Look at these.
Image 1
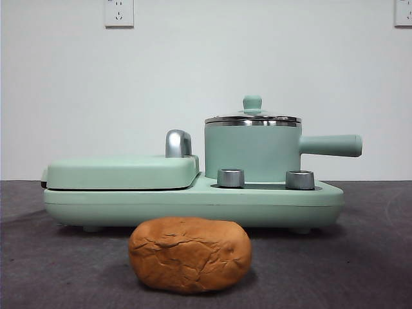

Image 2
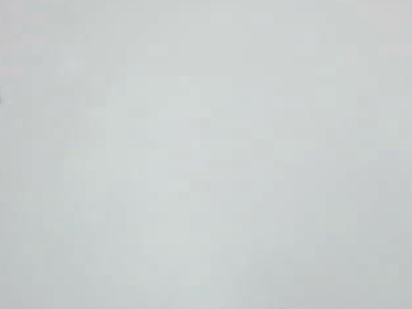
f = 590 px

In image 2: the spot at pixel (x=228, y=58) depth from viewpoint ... 781 millimeters
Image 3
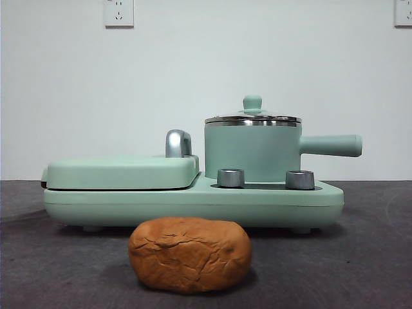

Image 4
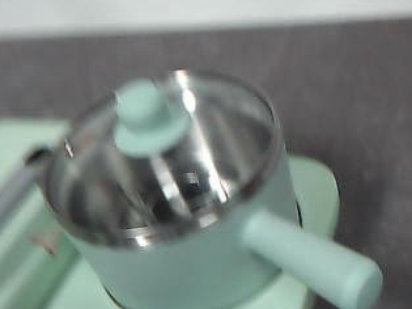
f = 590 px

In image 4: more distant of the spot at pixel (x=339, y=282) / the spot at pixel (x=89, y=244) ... the spot at pixel (x=89, y=244)
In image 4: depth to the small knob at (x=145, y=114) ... 359 millimeters
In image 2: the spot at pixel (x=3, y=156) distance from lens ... 876 millimeters
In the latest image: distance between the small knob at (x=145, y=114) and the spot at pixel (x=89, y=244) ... 84 millimeters
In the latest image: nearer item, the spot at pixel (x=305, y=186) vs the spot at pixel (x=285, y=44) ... the spot at pixel (x=305, y=186)
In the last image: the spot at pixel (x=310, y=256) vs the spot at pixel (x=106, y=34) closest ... the spot at pixel (x=310, y=256)
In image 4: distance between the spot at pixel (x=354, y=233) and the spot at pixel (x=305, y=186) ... 67 millimeters
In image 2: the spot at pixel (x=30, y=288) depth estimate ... 867 millimeters
